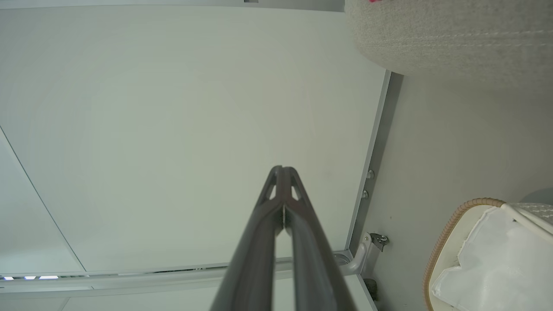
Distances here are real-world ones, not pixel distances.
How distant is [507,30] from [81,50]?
2.555 ft

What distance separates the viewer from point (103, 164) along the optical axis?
0.67m

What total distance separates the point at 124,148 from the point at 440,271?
0.86 metres

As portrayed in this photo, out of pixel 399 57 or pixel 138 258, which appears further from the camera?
pixel 138 258

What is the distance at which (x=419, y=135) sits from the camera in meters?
0.61

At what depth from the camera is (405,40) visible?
219 mm

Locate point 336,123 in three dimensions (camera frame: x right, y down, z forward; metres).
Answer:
(0.197, -0.101, 0.690)

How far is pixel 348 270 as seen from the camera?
84.4 cm

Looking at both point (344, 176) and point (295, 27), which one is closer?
point (295, 27)

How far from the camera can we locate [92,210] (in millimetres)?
743

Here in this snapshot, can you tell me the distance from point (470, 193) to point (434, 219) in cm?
13.5

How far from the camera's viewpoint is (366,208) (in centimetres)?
92.1

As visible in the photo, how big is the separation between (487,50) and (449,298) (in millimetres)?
473

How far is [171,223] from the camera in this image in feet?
2.65

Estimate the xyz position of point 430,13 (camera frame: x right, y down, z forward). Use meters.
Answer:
(0.131, -0.120, 0.173)

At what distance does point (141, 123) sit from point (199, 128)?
165 millimetres

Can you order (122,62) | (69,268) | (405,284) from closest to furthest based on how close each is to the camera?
1. (122,62)
2. (405,284)
3. (69,268)

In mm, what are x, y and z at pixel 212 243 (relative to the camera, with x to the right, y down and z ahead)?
(-262, 368, 879)

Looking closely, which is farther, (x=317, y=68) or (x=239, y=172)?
(x=239, y=172)

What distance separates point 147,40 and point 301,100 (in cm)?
44.2

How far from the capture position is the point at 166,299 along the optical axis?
783 millimetres

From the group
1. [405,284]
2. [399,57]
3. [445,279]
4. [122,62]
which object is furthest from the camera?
[405,284]

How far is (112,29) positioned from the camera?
1.672 ft
